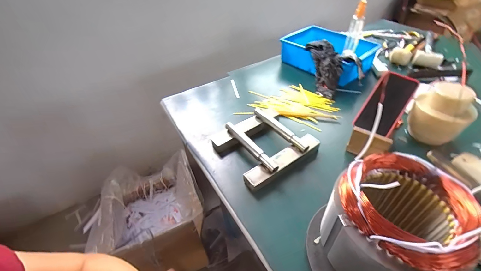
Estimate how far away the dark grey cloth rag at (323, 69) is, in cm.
72.7
